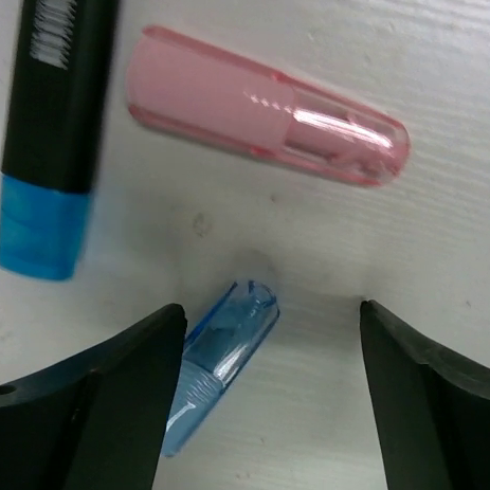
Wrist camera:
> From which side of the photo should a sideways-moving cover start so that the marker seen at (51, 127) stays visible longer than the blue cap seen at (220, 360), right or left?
Right.
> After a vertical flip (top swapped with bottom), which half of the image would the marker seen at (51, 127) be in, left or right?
Left.
